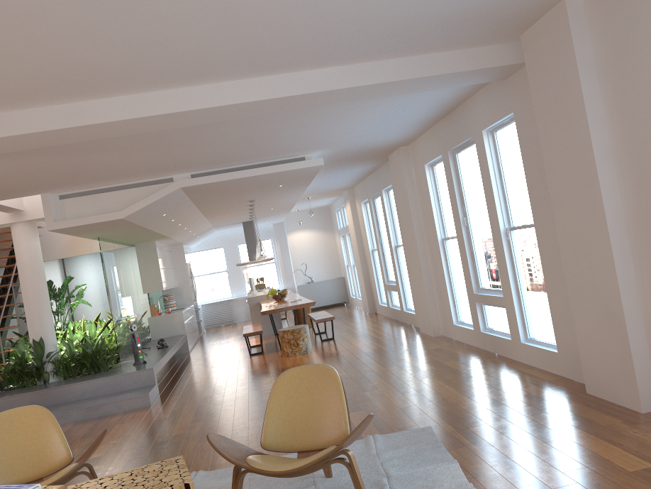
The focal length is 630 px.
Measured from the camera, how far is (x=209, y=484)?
4286 millimetres

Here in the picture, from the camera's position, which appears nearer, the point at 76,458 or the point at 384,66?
the point at 384,66

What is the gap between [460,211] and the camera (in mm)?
7265

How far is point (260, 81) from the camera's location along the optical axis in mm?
4730

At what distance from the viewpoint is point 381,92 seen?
16.9 ft

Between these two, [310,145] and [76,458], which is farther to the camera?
[310,145]

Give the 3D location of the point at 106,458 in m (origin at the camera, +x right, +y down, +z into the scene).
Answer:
(-1.90, 1.85, 5.49)

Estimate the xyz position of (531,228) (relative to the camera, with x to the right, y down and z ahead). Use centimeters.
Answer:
(187, -15, 568)

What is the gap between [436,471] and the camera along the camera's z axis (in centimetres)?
375

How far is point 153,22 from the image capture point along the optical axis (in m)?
3.41

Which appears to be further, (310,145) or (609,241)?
(310,145)

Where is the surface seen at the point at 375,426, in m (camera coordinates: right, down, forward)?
(0.39, 1.43, 4.94)

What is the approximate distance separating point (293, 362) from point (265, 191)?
2649 mm

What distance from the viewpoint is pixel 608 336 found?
4.36m

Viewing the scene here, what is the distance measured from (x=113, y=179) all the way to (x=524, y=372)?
499 cm

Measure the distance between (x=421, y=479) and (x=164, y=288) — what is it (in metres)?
9.80

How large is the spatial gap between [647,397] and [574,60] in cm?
228

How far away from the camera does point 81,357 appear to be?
8603 mm

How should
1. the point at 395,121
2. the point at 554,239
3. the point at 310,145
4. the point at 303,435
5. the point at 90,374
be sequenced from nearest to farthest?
the point at 303,435, the point at 554,239, the point at 395,121, the point at 310,145, the point at 90,374

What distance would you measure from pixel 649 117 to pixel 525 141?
164 cm

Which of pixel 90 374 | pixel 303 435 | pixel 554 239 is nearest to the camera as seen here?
pixel 303 435

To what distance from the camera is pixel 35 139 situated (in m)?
4.71

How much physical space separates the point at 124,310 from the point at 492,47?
755cm
